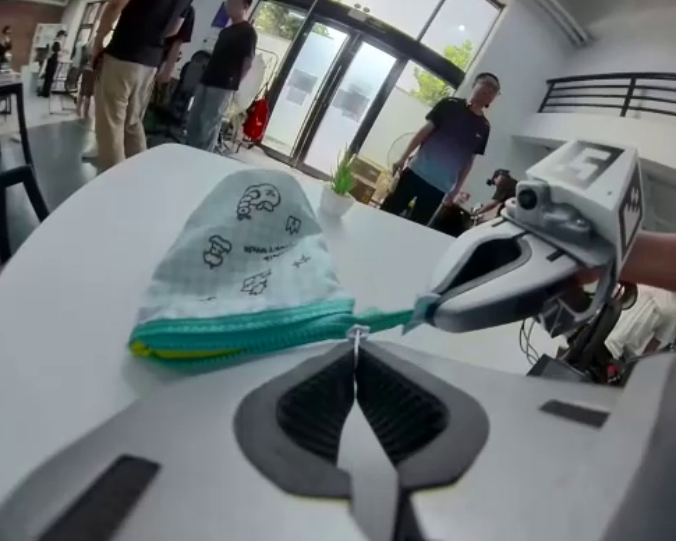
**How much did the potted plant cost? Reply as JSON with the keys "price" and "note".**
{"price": null, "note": "The price can't be told from the photo."}

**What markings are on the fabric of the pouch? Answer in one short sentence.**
It has small black cartoon-like line drawings and some lettering on it.

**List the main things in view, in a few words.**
Zip pouch, white table, grippers, potted plant, people, glass doors

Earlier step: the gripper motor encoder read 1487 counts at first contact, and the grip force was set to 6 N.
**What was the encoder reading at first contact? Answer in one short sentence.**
The encoder read 1487 counts at first contact.

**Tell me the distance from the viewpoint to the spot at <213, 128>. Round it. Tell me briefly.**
1.4 m from the camera.

